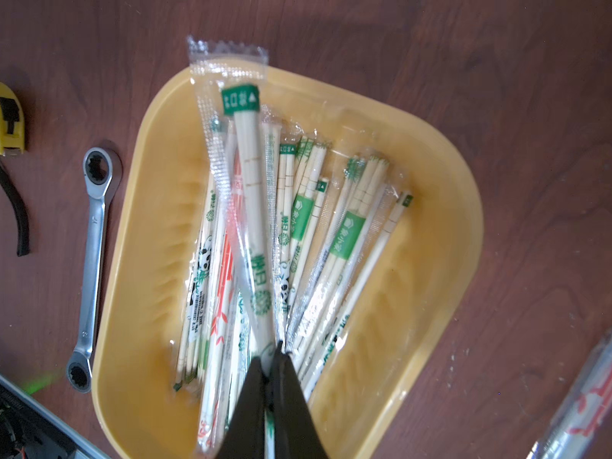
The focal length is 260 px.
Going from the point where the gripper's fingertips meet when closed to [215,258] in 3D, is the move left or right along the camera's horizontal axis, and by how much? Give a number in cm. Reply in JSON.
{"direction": "left", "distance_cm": 5.3}

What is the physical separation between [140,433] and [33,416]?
23.1cm

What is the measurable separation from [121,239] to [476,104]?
0.22 metres

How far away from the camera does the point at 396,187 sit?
0.16 metres

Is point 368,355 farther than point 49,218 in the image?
No

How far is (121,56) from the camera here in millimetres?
183

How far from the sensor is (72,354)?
236 mm

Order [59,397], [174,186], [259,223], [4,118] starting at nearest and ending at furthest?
1. [259,223]
2. [174,186]
3. [4,118]
4. [59,397]

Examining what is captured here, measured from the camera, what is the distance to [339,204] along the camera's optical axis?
0.545 ft

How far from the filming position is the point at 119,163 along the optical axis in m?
0.20

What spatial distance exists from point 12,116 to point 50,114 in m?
0.03

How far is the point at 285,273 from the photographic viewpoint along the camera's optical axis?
0.572ft

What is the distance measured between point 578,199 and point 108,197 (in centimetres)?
31.8

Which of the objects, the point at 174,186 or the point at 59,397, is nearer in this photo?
the point at 174,186

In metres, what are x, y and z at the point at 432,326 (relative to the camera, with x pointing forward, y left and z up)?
(0.113, -0.051, -0.037)

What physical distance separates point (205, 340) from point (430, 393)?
0.537ft

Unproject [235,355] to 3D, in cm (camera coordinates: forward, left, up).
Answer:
(17.9, 5.1, -8.3)

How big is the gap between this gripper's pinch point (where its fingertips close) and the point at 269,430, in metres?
0.03

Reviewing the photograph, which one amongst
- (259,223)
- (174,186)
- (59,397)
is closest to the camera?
(259,223)

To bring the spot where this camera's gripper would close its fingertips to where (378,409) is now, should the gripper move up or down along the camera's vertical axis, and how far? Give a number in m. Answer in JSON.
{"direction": "down", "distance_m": 0.028}

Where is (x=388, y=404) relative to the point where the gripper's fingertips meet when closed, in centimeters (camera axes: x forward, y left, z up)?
(2.6, -4.7, -2.3)

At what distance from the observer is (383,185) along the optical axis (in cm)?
16.0

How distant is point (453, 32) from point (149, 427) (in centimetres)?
31.2

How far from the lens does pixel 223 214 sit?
17.0 cm

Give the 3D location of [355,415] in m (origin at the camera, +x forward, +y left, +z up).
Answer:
(0.147, -0.026, -0.096)

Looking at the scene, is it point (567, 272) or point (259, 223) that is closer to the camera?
point (259, 223)

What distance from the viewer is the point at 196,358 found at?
20.7cm
